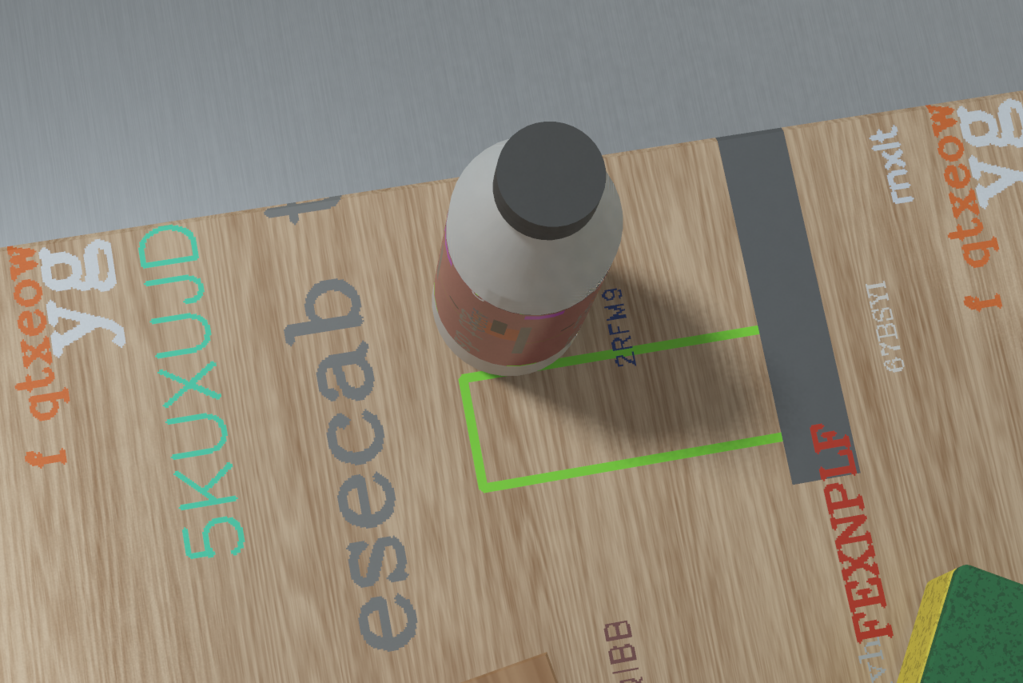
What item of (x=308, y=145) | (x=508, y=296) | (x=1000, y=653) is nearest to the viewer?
(x=508, y=296)

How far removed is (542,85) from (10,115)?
40.7 cm

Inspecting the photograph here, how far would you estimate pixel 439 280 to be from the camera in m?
0.678

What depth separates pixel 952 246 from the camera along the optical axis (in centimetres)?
74.0

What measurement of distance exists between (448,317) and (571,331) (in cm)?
3.9

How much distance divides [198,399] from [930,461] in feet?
0.797

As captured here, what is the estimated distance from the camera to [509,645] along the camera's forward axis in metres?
0.695

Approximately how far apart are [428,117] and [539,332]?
103.0 cm

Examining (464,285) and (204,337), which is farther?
(204,337)

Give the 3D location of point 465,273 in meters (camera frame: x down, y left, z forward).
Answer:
(-0.020, 0.013, 0.629)

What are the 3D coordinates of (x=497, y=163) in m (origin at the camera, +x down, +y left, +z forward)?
(-0.048, 0.004, 0.587)

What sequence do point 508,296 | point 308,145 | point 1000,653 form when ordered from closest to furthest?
point 508,296 → point 1000,653 → point 308,145

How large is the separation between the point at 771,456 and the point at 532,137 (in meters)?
0.177

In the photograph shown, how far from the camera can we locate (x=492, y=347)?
68.1cm

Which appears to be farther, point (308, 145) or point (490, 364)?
point (308, 145)

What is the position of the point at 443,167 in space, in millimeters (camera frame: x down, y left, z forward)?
(-133, 52, 1663)

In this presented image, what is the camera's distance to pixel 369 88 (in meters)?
1.673

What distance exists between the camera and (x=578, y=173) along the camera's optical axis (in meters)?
0.589

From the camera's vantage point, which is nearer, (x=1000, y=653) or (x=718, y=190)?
(x=1000, y=653)

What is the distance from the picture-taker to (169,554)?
693mm

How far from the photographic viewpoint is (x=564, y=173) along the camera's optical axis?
588 mm

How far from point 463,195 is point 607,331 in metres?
0.118

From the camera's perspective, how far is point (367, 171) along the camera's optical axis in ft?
5.437
